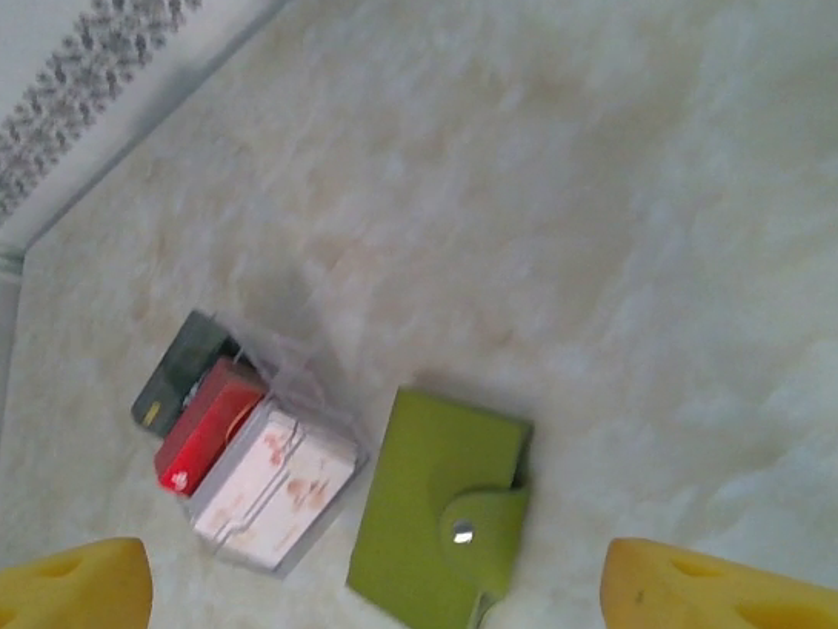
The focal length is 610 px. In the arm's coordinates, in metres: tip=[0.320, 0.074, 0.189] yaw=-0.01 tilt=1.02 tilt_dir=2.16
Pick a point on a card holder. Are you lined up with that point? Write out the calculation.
Card holder: at (434, 519)
Spot straight below the gripper: (708, 553)
Gap right in the picture ≈ -0.108 m
Gap up in the picture ≈ 0.016 m
Picture right, in the arm's axes = (cos(yaw), sin(yaw)) = (cos(-0.01), sin(-0.01)) = (1.000, -0.010)
Picture up, in the arm's axes = (-sin(yaw), cos(yaw)) = (0.010, 1.000)
Move = gap right * picture right + gap up * picture up = -0.108 * (1.000, -0.010) + 0.016 * (0.010, 1.000) = (-0.108, 0.017) m
Goal = tip + move = (0.320, 0.074) + (-0.108, 0.017) = (0.212, 0.091) m
Distance to move = sqrt((-0.108)^2 + 0.017^2) = 0.109 m
Lined up (within 0.02 m)? 0.109 >= 0.02, so no
